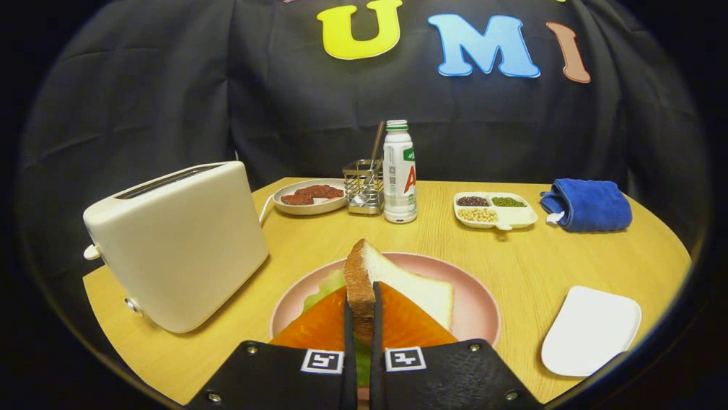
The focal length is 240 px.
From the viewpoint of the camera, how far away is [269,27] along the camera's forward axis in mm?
638

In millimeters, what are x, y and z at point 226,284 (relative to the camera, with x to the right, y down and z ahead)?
(-168, 113, 238)

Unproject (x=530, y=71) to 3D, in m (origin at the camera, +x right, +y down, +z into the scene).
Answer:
(0.549, -0.493, 0.499)

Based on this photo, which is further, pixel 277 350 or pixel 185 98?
pixel 185 98

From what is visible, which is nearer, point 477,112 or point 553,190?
point 553,190

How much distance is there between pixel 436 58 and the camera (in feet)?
1.929

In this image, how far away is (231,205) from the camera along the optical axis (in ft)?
0.827

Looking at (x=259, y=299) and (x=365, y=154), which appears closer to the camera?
(x=259, y=299)

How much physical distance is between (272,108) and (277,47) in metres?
0.301

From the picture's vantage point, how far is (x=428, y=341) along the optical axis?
0.267ft

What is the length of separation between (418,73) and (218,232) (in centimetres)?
72.9

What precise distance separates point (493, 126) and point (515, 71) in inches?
9.60

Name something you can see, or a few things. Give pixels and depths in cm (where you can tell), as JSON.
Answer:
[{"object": "wooden table", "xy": [301, 250], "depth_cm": 37.1}, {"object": "pink plate", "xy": [483, 304], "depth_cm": 19.2}, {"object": "white bottle", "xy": [400, 174], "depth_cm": 39.7}, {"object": "white tray", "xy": [589, 333]}, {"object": "metal utensil holder", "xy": [363, 186], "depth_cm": 48.0}, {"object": "folded blue cloth", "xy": [586, 205]}]

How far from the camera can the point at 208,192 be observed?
8.55 inches

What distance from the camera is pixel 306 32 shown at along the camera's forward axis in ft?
2.083

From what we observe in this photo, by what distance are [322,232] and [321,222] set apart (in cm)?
4.6

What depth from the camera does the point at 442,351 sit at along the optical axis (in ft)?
0.216

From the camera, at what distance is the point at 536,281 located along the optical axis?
223mm
